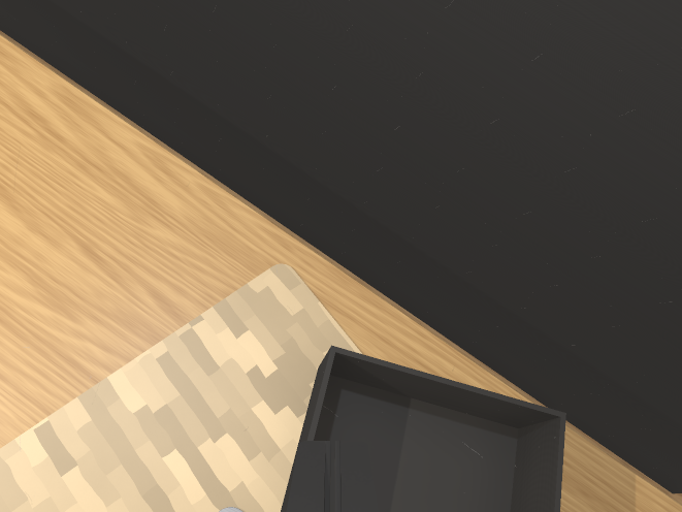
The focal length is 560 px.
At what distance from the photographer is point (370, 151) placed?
83.9cm

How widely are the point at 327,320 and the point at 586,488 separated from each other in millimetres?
233

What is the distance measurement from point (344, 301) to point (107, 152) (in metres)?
0.235

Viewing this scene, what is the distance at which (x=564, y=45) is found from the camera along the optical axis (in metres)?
0.544

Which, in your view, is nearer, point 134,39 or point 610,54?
point 610,54

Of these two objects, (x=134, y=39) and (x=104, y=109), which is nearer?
(x=104, y=109)

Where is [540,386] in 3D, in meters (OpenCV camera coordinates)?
(0.389, 0.255, 1.092)

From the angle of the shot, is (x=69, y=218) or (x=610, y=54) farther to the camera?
(x=610, y=54)

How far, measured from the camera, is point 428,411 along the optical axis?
420 millimetres

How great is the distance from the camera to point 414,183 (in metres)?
0.837

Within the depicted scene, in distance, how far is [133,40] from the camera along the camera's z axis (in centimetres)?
98.7

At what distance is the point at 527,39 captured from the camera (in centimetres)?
56.1

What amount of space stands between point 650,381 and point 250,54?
2.599ft

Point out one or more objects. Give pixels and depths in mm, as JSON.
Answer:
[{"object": "bin", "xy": [440, 452], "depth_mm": 409}]

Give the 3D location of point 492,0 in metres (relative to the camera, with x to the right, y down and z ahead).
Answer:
(0.149, -0.250, 0.551)

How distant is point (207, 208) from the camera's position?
462mm

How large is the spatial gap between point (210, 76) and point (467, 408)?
735 millimetres

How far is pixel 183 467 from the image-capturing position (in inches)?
14.87
